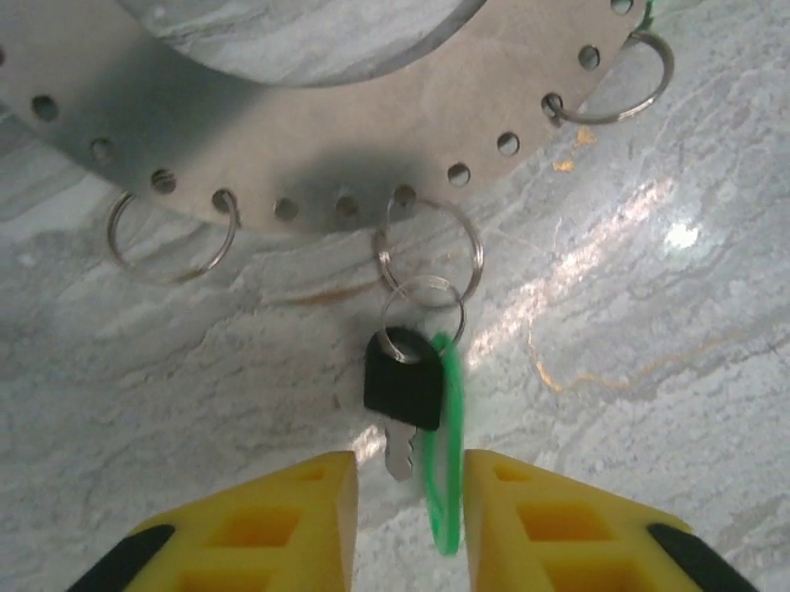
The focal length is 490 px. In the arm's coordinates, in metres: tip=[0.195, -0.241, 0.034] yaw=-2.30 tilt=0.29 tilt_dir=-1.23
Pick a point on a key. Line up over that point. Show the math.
Key: at (404, 392)
Where the gripper would land: (395, 430)
Offset right in the image ≈ 0.001 m
Offset up in the image ≈ 0.011 m
Image right, in the arm's axes = (cos(yaw), sin(yaw)) = (cos(-2.30), sin(-2.30)) = (-0.666, -0.746)
Image up, in the arm's axes = (-sin(yaw), cos(yaw)) = (0.746, -0.666)
Move = offset right · image right + offset up · image up = 0.001 · (-0.666, -0.746) + 0.011 · (0.746, -0.666) = (0.008, -0.008) m
Goal = tip + move = (0.195, -0.241) + (0.008, -0.008) = (0.203, -0.249) m
Distance to move = √(0.008² + (-0.008)²) = 0.011 m
Already lined up (within 0.02 m)? 0.011 < 0.02, so yes
